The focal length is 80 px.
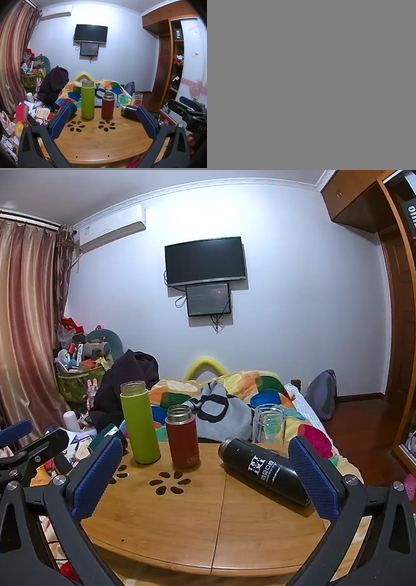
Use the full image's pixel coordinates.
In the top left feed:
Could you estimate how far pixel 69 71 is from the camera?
70.19 inches

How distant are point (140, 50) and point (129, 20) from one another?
3.062ft

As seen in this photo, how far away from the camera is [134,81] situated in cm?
222.5

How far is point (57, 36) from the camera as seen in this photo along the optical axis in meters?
1.439

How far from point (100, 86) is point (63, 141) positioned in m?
0.642

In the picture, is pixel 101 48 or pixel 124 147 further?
pixel 101 48

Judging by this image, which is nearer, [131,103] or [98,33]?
[131,103]

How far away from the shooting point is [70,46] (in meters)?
1.608

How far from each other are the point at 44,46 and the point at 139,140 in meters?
2.337

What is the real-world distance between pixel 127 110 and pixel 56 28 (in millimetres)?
2217

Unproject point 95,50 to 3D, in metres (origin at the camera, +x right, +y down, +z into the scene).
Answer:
(-0.182, -0.756, 1.691)

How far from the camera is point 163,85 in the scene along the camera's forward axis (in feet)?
6.143

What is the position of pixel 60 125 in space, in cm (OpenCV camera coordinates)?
(-5.1, 4.9, 7.3)

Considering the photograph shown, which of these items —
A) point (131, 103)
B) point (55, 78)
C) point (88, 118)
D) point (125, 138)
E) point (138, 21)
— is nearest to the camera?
point (125, 138)

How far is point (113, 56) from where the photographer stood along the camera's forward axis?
188.1 centimetres

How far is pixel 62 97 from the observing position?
703 mm

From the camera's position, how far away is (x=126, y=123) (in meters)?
0.348
